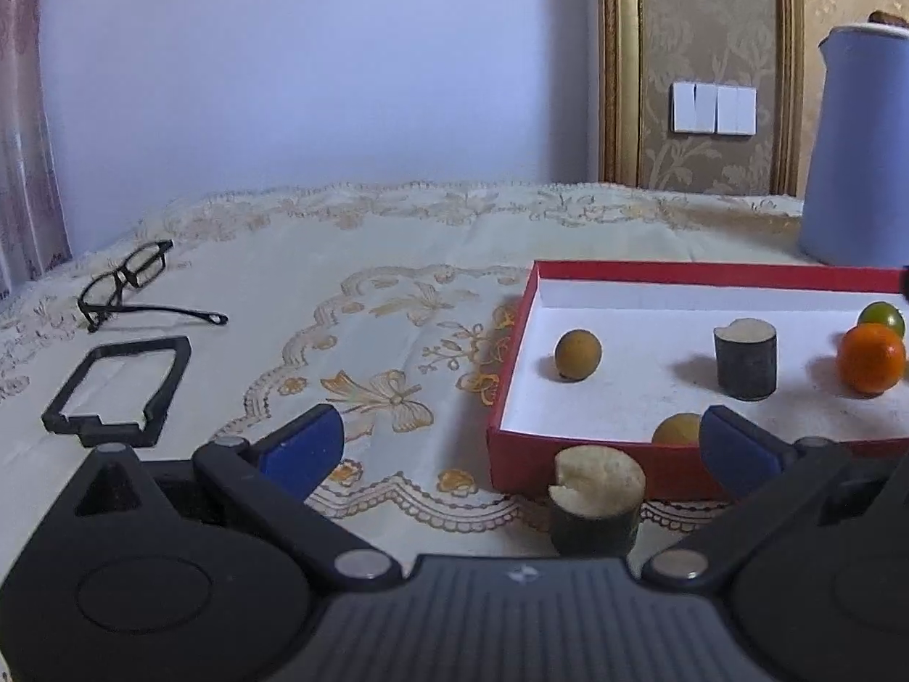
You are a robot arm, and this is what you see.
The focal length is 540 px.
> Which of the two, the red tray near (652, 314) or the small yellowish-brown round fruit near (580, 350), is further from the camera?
the red tray
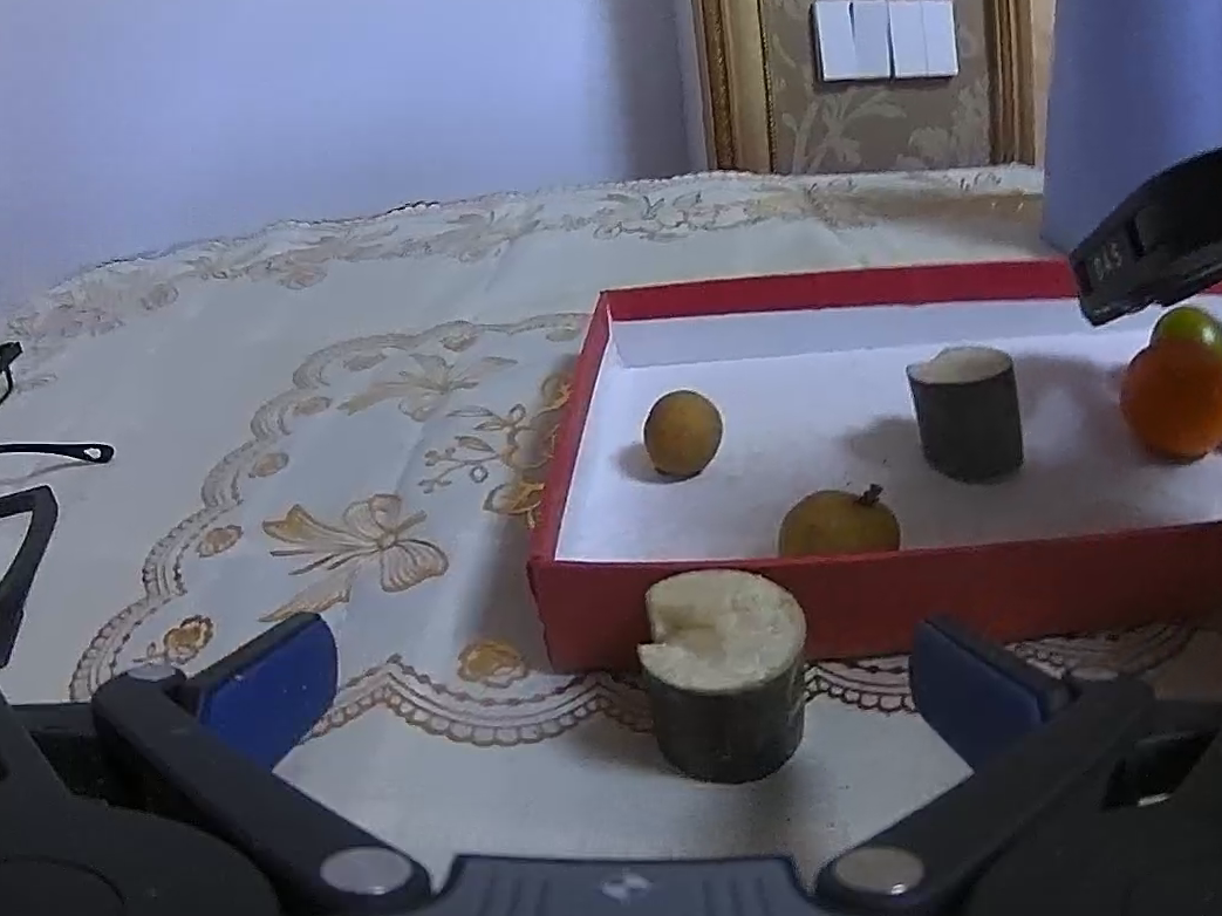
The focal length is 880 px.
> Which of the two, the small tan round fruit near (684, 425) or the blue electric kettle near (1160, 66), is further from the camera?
the blue electric kettle
